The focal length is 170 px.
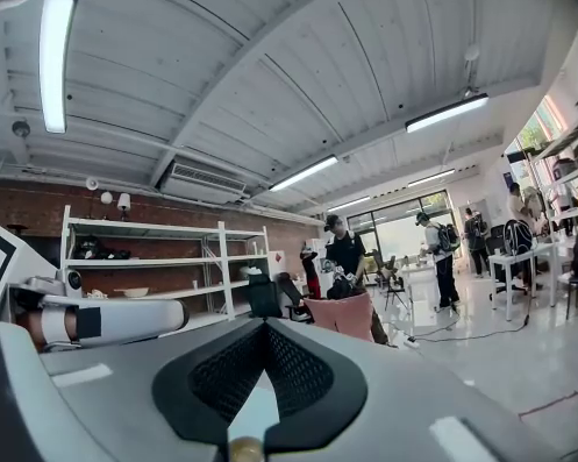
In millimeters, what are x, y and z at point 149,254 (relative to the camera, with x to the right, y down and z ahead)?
(-2040, 342, 2088)

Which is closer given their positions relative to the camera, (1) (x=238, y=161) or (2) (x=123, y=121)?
(2) (x=123, y=121)

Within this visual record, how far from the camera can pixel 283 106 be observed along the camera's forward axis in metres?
1.739

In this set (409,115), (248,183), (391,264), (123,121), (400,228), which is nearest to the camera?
(123,121)

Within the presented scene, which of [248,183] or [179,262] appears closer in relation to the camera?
[179,262]

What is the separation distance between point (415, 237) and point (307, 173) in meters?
4.261

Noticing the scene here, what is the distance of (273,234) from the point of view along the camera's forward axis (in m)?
4.518

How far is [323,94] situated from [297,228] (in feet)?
13.370

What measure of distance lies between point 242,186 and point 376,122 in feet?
7.653

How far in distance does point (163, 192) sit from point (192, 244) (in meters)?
1.003

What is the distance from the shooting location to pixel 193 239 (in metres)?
2.706

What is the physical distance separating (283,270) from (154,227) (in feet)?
8.117

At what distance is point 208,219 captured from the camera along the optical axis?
10.149 ft

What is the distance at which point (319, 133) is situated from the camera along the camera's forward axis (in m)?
2.291

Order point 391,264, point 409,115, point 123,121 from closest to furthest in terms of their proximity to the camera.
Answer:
point 123,121
point 409,115
point 391,264

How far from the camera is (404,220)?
5.024 metres

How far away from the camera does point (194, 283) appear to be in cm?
218.6

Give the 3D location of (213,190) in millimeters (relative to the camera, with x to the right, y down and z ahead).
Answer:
(-1231, -680, 2670)

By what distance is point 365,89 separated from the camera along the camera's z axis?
1.600 metres

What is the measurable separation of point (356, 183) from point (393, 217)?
2059 millimetres

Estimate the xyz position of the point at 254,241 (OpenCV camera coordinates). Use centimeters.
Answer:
(-70.6, 21.3, 349.1)

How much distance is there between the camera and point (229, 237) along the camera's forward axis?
10.271ft

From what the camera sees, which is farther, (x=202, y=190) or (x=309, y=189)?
(x=309, y=189)
